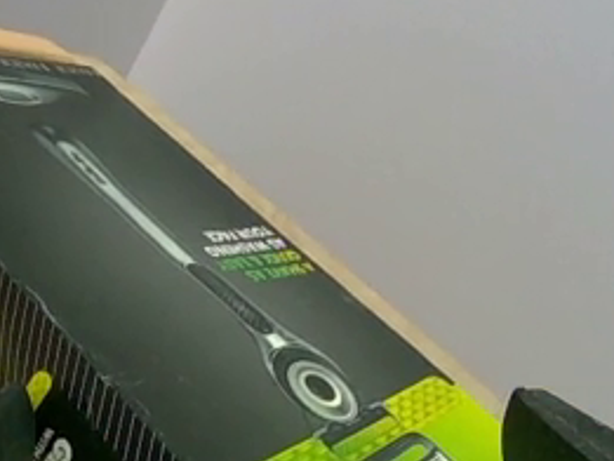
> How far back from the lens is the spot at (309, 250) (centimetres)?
About 24.7 centimetres.
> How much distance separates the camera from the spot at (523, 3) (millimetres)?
Depth: 324 millimetres.
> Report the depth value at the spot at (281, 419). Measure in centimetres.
I'd estimate 16.5 centimetres.
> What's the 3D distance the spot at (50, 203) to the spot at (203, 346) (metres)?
roughly 0.045 metres
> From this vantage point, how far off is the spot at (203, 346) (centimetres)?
I'd say 17.1 centimetres.
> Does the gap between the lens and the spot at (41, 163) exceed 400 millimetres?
nope
